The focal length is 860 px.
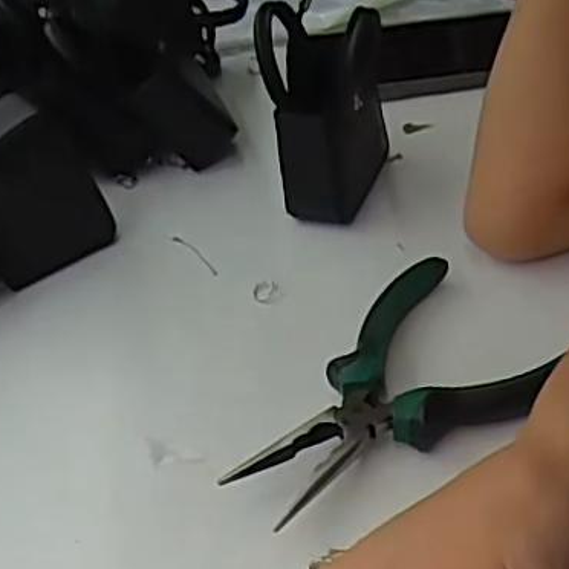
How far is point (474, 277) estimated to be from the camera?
0.416m

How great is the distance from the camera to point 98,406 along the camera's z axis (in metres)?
0.379

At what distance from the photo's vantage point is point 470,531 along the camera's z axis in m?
0.210

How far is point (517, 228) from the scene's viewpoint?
41.9cm

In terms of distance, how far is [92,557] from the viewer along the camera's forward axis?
32.4 centimetres

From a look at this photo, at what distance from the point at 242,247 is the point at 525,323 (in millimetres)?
149

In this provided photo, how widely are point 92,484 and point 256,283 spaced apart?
0.132 metres

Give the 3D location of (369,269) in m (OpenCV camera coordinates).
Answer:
(0.042, -0.006, 0.431)

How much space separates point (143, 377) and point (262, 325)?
2.39 inches

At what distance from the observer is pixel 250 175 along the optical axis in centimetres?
50.8

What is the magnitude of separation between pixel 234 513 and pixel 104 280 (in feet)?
0.553

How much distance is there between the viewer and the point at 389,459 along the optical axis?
0.336 metres

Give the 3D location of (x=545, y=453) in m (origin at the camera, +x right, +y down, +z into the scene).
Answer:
(0.070, 0.045, 0.222)

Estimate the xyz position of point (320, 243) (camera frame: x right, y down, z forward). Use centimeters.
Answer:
(1.9, -2.0, 45.6)

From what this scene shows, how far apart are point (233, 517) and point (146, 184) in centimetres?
24.4

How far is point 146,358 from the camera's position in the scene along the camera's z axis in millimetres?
406

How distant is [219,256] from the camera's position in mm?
456

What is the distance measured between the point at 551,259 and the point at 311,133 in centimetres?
13.1
